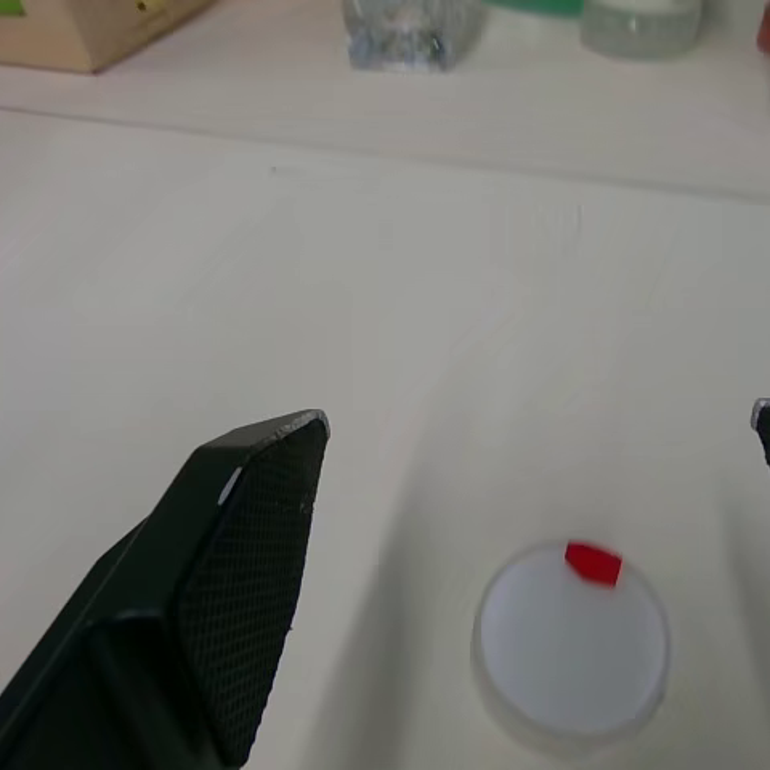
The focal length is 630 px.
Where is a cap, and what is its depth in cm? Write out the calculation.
Position in the image: (571, 644)
Endpoints: (474, 640), (669, 640)
Size in pixels = 669 - 474 = 195 px
True size: about 3.7 cm
Distance = focal length * true size / size in pixels = 630 * 3.7 / 195 = 12.0 cm
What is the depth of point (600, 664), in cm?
11.5
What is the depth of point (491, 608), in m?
0.124
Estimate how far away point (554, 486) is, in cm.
15.4
